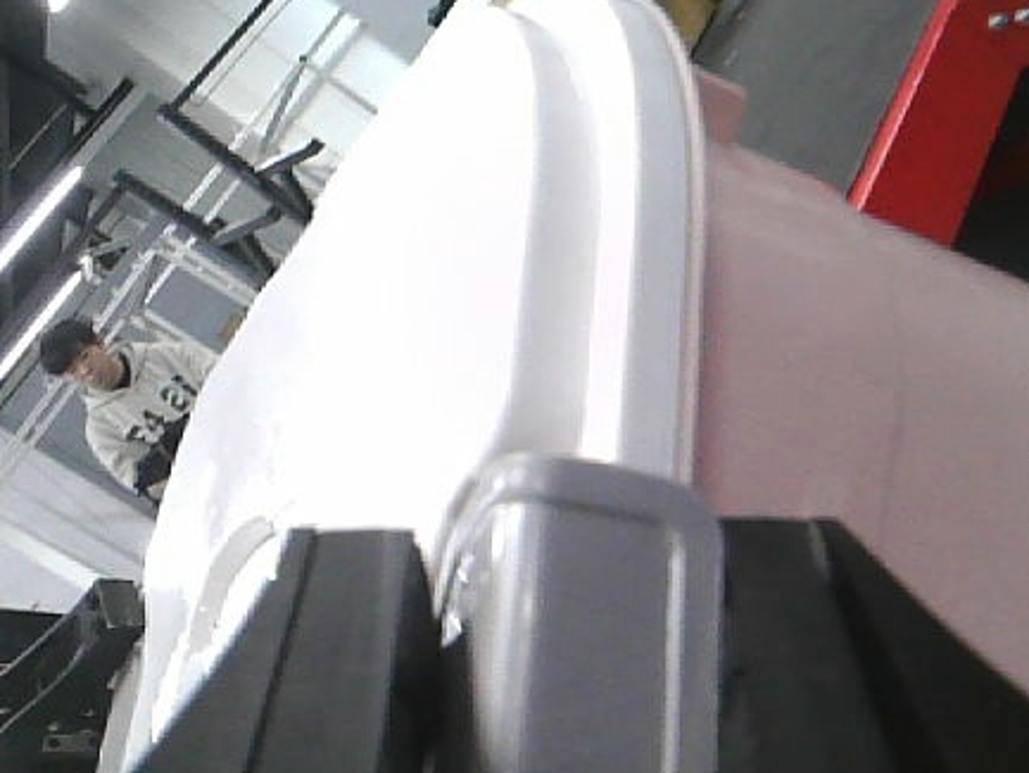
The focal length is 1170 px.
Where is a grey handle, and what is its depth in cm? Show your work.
Location: (573, 569)
Edge pixels: (442, 678), (716, 685)
Span in pixels = √((716 - 442)² + (685 - 678)²) = 274 px
Actual span ≈ 2.2 cm
Depth = focal length · actual span / span in pixels = 1170 · 2.2 / 274 = 9.4 cm
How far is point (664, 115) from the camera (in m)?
0.15
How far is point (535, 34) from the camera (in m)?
0.18
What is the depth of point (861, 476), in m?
0.13
